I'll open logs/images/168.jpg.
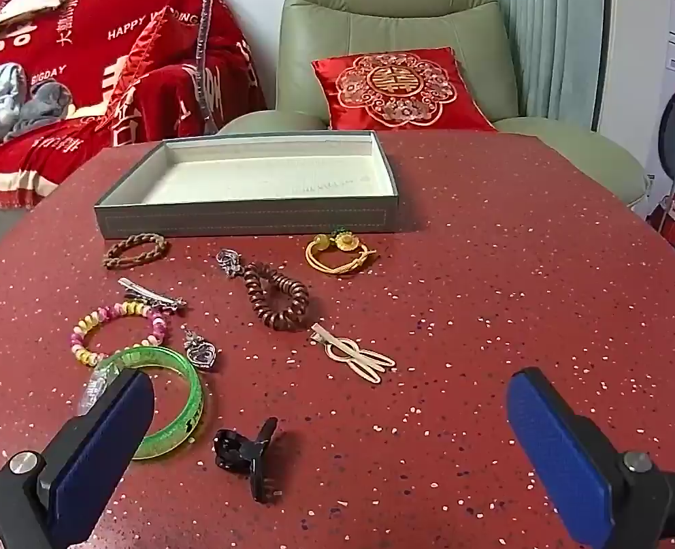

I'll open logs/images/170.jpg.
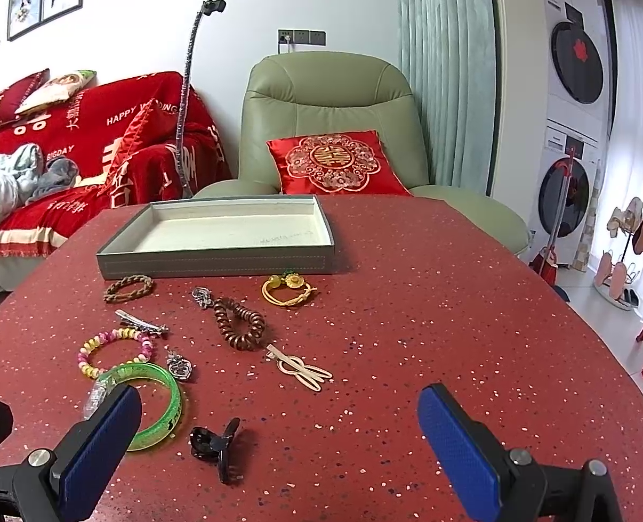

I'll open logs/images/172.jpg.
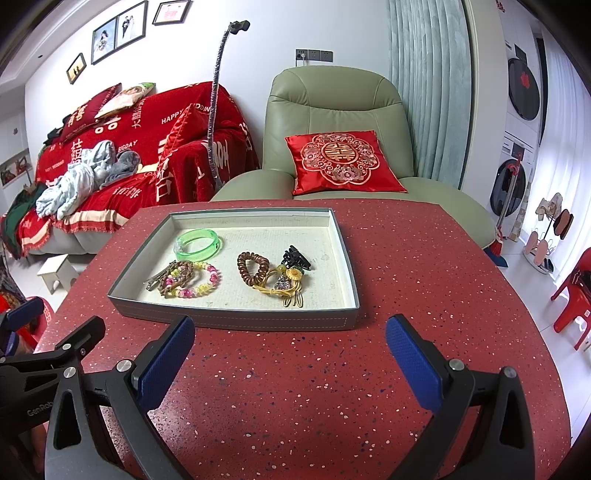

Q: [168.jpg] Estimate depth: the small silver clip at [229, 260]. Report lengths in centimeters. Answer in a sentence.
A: From the lens, the small silver clip at [229, 260] is about 33.3 cm away.
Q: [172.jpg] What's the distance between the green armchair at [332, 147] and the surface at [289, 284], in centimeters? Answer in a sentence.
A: distance from the green armchair at [332, 147] to the surface at [289, 284] is roughly 73.3 cm
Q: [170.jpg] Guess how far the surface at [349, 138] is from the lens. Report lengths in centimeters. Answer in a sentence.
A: The surface at [349, 138] has a depth from the camera of 113.9 cm.
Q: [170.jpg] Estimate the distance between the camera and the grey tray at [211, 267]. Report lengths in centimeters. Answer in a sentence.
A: As far as I can tell, the grey tray at [211, 267] is 35.9 cm from the camera.
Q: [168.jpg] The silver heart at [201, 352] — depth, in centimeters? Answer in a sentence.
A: As far as I can tell, the silver heart at [201, 352] is 25.0 cm from the camera.
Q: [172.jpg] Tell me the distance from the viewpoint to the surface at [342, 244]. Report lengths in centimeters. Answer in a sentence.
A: From the lens, the surface at [342, 244] is about 29.0 cm away.
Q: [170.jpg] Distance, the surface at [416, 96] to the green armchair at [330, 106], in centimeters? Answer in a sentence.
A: Going straight from the surface at [416, 96] to the green armchair at [330, 106] covers 50.7 cm.
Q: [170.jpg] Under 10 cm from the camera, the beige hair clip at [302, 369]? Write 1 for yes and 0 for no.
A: 0
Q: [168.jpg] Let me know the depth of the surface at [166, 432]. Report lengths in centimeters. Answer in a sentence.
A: Seen from the camera, the surface at [166, 432] lies at a depth of 19.3 cm.
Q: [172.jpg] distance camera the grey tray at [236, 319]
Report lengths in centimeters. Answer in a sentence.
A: The grey tray at [236, 319] is at a depth of 21.2 cm.
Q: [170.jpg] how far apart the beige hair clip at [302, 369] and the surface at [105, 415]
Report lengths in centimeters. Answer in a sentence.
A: The estimated distance from the surface at [105, 415] to the beige hair clip at [302, 369] is 18.4 cm.
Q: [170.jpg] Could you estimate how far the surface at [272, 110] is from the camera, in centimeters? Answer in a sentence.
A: The surface at [272, 110] sits 124.0 cm from the camera.
